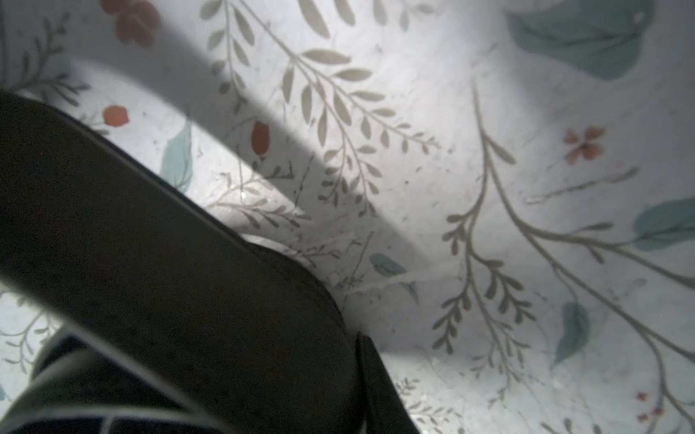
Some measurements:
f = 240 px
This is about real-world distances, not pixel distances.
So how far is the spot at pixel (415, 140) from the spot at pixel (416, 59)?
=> 0.8 inches
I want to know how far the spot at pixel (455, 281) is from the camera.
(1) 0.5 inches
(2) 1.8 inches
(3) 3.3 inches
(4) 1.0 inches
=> (3) 3.3 inches
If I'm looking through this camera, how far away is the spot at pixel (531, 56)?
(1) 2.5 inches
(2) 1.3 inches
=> (1) 2.5 inches
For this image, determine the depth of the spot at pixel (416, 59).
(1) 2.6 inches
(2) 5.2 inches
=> (1) 2.6 inches
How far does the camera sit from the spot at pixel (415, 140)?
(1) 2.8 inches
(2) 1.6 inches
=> (1) 2.8 inches
